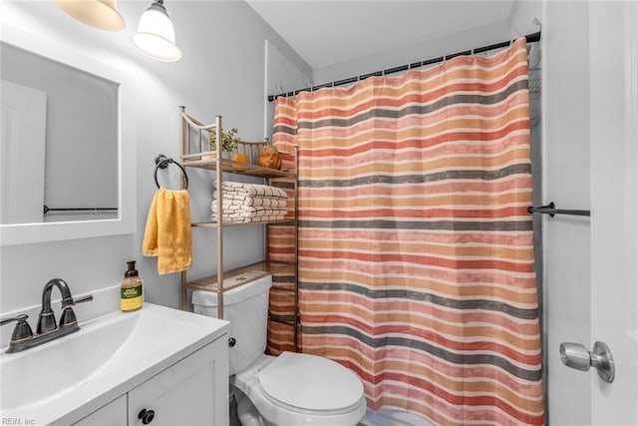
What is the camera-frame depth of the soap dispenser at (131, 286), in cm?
97.0
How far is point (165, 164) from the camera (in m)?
1.117
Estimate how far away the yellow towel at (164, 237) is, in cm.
102.3
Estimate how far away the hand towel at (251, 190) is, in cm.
127.0
